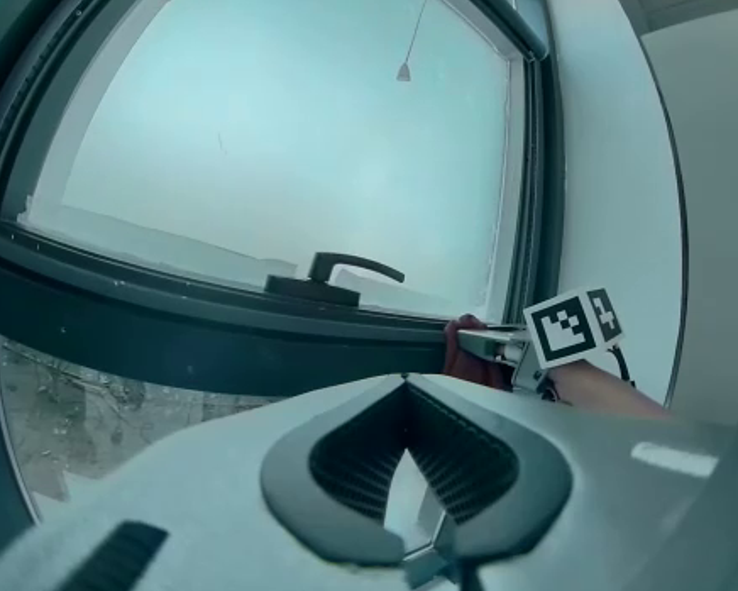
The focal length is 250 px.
Query: Where along the depth axis is the cloth at column 456, row 361, counting from the camera in cm?
Result: Approximately 34.6 cm
Query: the depth at the surface at column 190, row 383 in cm?
Result: Approximately 23.1 cm
Query: Which of the surface at column 366, row 287 and the surface at column 528, row 214 is the camera farther from?
Result: The surface at column 528, row 214
